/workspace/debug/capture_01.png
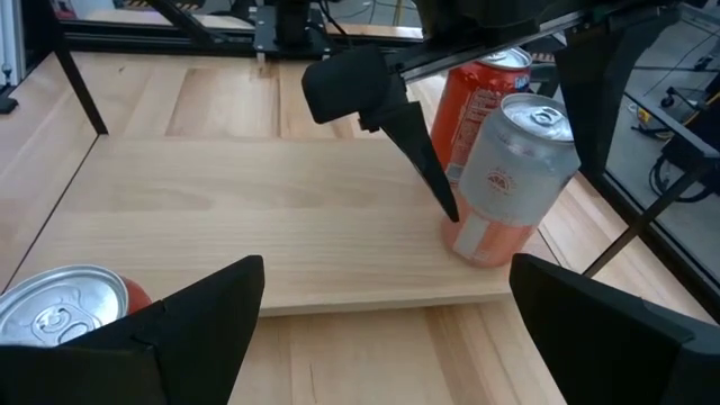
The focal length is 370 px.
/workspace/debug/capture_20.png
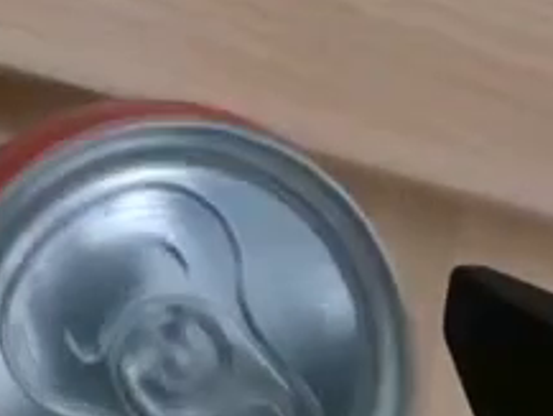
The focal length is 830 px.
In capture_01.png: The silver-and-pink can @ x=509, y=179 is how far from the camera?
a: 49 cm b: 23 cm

b

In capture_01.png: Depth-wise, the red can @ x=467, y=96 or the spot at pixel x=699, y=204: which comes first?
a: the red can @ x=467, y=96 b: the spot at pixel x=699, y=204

a

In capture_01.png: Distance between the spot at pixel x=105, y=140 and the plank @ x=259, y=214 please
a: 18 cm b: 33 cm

a

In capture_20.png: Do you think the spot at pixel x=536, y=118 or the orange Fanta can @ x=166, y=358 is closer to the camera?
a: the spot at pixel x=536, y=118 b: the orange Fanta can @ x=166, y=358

b

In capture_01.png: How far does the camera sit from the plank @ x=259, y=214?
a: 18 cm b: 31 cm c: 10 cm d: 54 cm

b

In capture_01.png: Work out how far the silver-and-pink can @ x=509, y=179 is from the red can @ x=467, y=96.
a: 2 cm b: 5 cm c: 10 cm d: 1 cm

c

